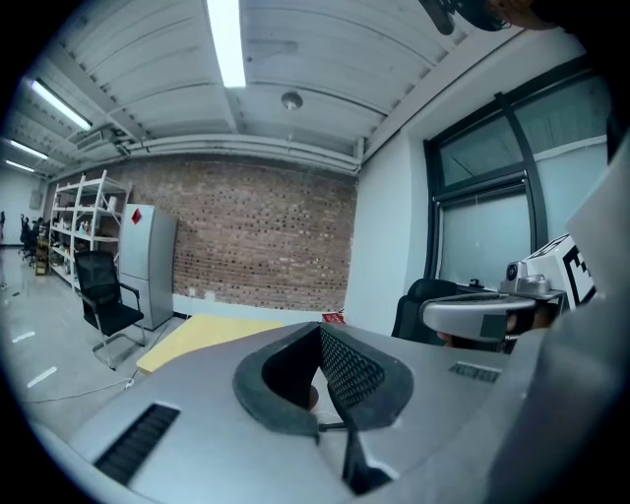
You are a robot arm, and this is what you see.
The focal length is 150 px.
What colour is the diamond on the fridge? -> Red
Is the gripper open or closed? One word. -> Open
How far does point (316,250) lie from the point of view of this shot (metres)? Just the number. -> 2.10
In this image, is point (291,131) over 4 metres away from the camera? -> No.
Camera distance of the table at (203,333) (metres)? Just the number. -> 0.60
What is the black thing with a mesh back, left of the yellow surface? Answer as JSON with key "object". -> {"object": "office chair"}
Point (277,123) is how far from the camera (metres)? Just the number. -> 1.59
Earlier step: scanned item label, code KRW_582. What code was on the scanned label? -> The scanned label's code was KRW_582.
